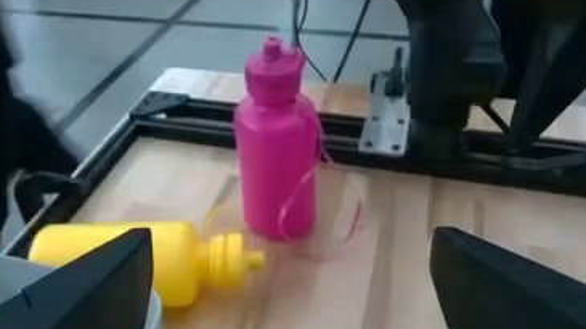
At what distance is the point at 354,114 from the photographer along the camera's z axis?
26.74 inches

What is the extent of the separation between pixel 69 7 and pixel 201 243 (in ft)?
11.659

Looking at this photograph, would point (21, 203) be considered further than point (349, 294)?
Yes

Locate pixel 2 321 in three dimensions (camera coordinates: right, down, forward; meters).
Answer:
(-0.037, 0.020, 0.063)

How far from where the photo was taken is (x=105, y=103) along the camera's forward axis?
8.007 feet

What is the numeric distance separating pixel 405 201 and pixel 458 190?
0.197ft

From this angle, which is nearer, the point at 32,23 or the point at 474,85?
the point at 474,85

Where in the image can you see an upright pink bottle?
[276, 142]

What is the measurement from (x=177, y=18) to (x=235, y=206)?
2912 millimetres

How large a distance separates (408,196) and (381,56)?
2.314m

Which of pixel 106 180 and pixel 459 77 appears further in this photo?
pixel 106 180

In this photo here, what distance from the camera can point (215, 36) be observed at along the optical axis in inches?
118.19

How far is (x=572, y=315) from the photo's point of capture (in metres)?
0.072

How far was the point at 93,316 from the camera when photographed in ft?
0.239

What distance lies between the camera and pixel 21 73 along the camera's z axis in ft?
8.907

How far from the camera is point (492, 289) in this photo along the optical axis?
0.089m

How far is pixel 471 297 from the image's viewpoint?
0.311 feet

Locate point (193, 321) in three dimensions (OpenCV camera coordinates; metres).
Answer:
(-0.086, 0.134, 0.438)
